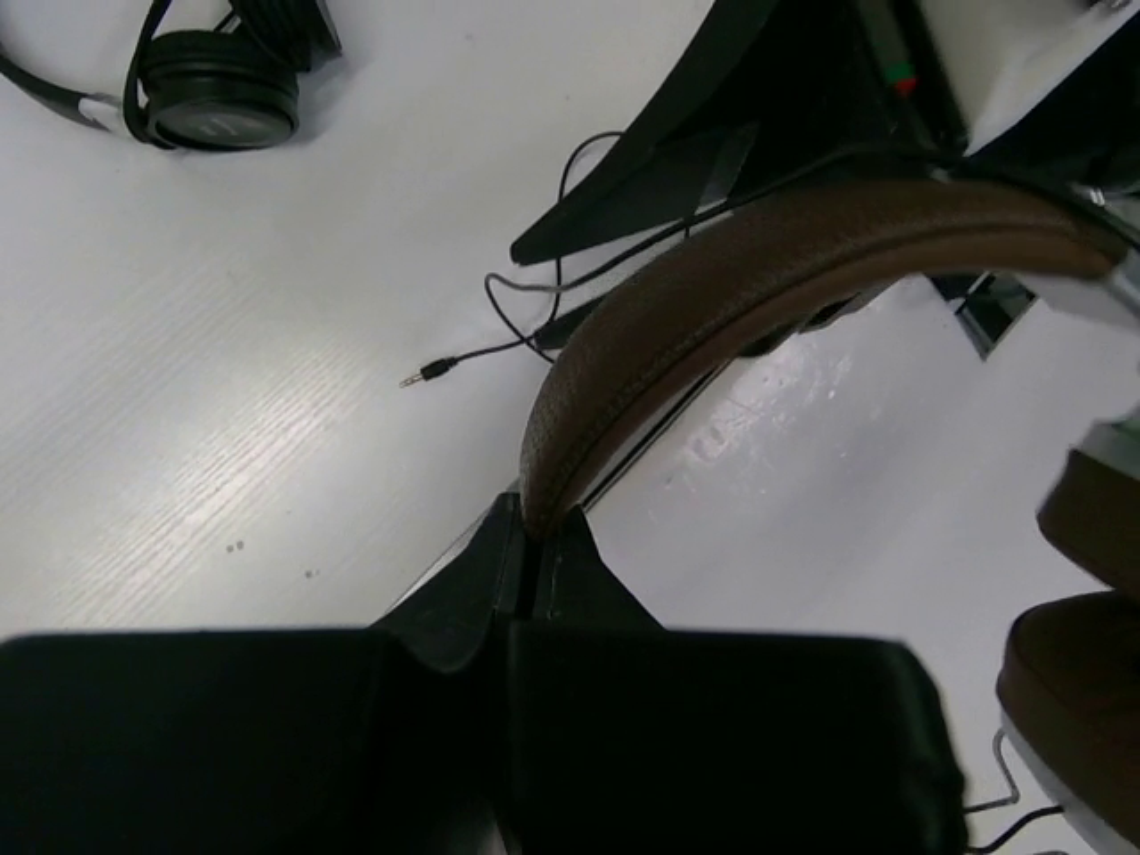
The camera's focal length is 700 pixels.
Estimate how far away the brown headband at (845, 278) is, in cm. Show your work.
Physical span ≈ 8.9 cm
Endpoints: (528, 426), (1029, 194)
Span in the image = √((1029 − 528)² + (426 − 194)²) = 552 px
Depth = focal length × physical span ÷ span in the image = 700 × 8.9 ÷ 552 = 11.3 cm
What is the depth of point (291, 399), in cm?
37.3
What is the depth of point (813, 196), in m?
0.11
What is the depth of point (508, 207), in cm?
39.6
